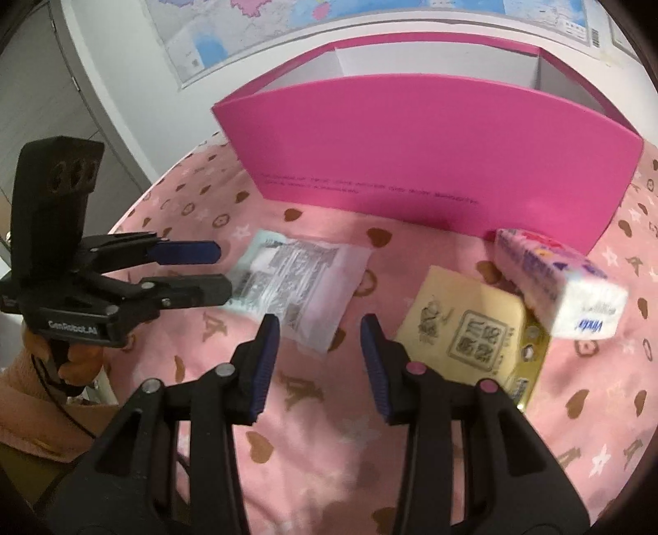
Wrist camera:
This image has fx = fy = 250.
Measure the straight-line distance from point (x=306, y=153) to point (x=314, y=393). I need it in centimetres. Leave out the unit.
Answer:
14.9
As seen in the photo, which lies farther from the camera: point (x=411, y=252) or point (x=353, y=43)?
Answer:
point (x=353, y=43)
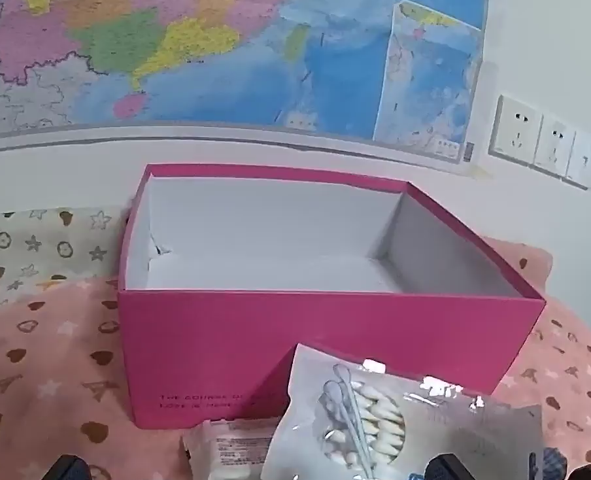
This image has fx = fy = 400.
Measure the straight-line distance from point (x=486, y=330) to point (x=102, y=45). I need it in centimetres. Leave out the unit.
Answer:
44.3
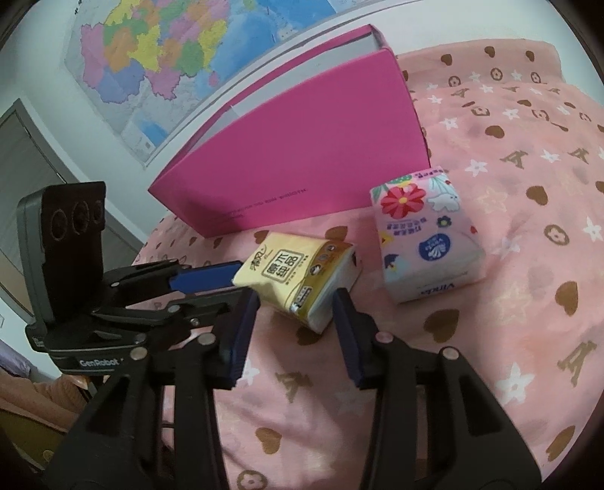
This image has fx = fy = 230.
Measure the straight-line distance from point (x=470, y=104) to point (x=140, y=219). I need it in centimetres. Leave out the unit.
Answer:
145.6
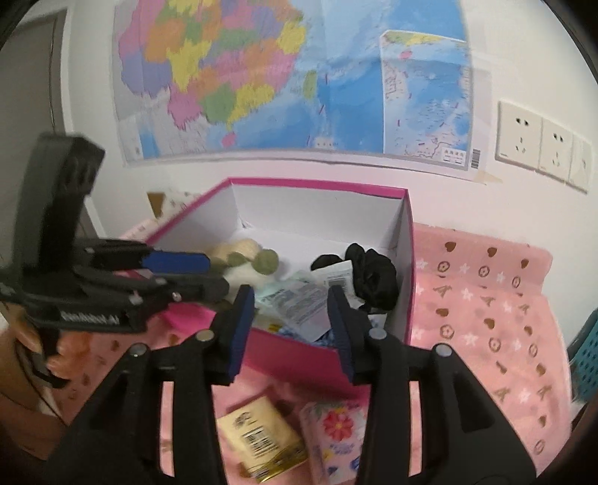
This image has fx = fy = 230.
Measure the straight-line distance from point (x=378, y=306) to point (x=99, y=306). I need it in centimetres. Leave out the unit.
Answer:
23.6
